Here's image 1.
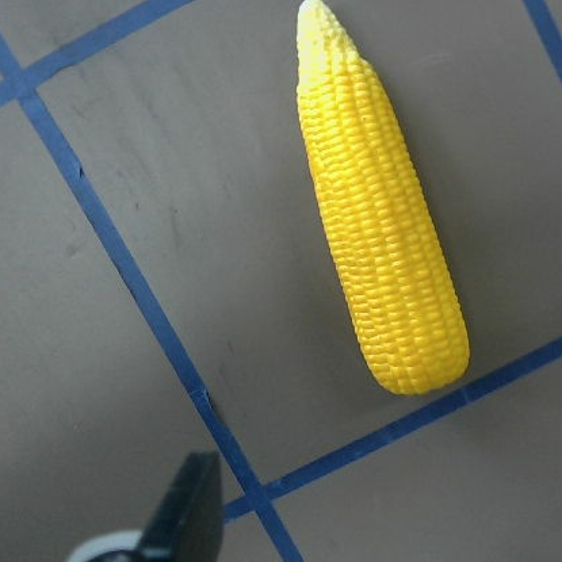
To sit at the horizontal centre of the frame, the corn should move left.
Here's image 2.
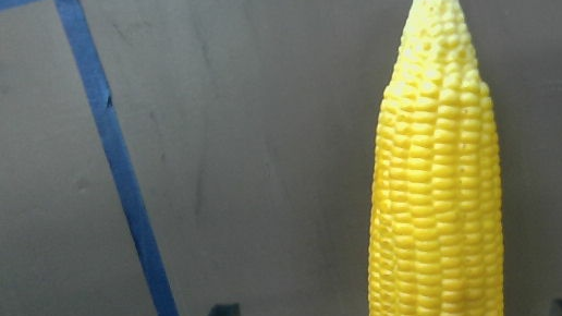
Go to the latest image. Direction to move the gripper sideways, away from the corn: left.
